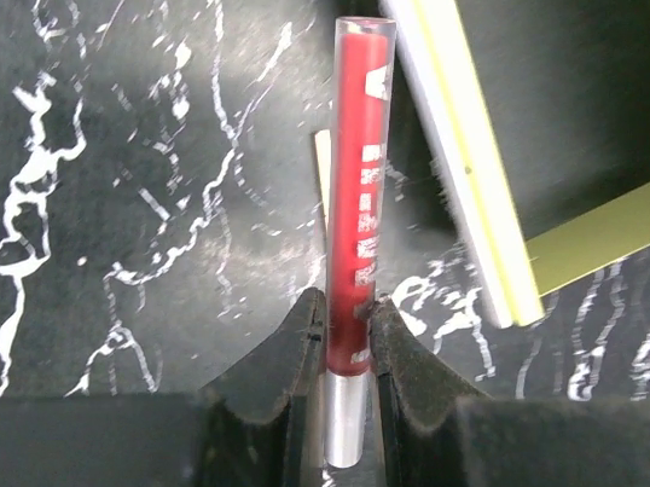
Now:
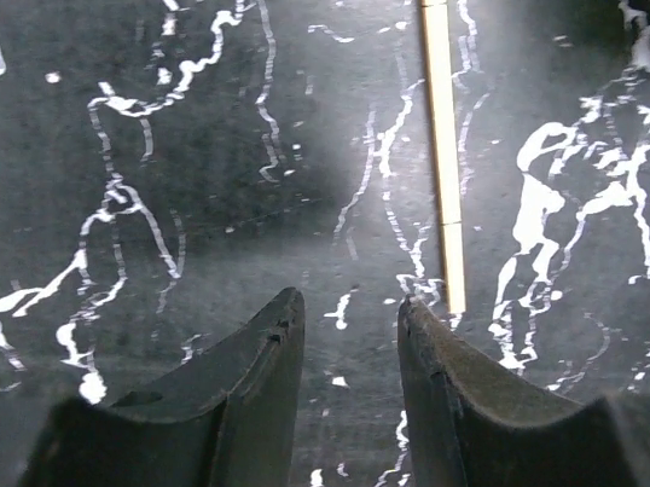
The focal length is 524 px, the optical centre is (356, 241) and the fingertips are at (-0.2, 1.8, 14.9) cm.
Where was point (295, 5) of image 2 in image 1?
[244, 213]
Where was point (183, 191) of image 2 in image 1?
[163, 332]
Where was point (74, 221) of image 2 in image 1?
[83, 355]
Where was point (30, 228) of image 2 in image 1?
[50, 361]
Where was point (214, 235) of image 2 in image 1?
[183, 361]
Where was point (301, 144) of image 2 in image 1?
[246, 297]
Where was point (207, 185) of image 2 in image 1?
[180, 327]
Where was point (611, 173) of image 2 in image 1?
[454, 307]
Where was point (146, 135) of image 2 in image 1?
[141, 296]
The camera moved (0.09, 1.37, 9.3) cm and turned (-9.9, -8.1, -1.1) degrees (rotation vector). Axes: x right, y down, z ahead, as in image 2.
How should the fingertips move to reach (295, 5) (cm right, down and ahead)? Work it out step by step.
Match in image 1: (244, 213)
Lens distortion: small
Corrected for the turn = (244, 213) rotated by (9.9, 8.1, 1.1) degrees = (319, 120)
Disparity in y = 120 − 5 = 115 px
Pixels from centre = 120 − 241 = -121 px
Depth = (focal length × move down − pixels from centre × move ahead) ÷ disparity = (524 × 1.37 − (-121) × 9.3) ÷ 115 = (717.88 − (-1125.3)) ÷ 115 = 1843.18 ÷ 115 = 16.0 cm
Right of the camera = (x − centre x) × depth ÷ focal length = (295 − 356) × 16.0 ÷ 524 = -1.9 cm
Down from the camera = (y − centre y) × depth ÷ focal length = (5 − 241) × 16.0 ÷ 524 = -7.2 cm
Offset = (right, down, depth) − fingertips = (-1.9, -7.2, 16.0) − (-0.2, 1.8, 14.9) = (-1.7, -9.0, 1.1) cm
Is that point where the fingertips would close? no
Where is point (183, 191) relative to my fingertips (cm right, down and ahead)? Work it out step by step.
Match in image 1: (163, 332)
Lens distortion: small
Corrected for the turn = (163, 332) rotated by (9.9, 8.1, 1.1) degrees = (245, 236)
Disparity in x = 245 − 183 = 62 px
Pixels from centre = 245 − 356 = -111 px
Depth = (focal length × move right − pixels from centre × move ahead) ÷ disparity = (524 × 0.09 − (-111) × 9.3) ÷ 62 = (47.16 − (-1032.3)) ÷ 62 = 1079.46 ÷ 62 = 17.4 cm
Right of the camera = (x − centre x) × depth ÷ focal length = (183 − 356) × 17.4 ÷ 524 = -5.7 cm
Down from the camera = (y − centre y) × depth ÷ focal length = (191 − 241) × 17.4 ÷ 524 = -1.7 cm
Offset = (right, down, depth) − fingertips = (-5.7, -1.7, 17.4) − (-0.2, 1.8, 14.9) = (-5.5, -3.5, 2.5) cm
Is that point where the fingertips would close? no
